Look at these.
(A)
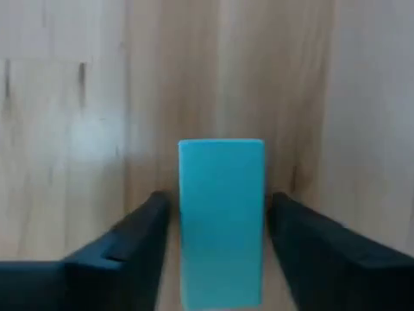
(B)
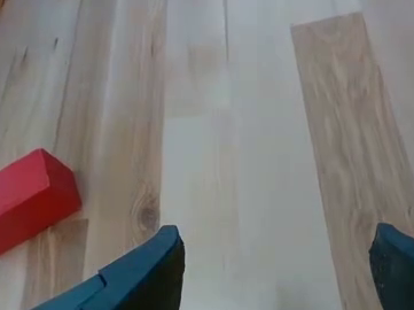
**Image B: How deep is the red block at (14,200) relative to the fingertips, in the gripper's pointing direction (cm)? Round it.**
8 centimetres forward.

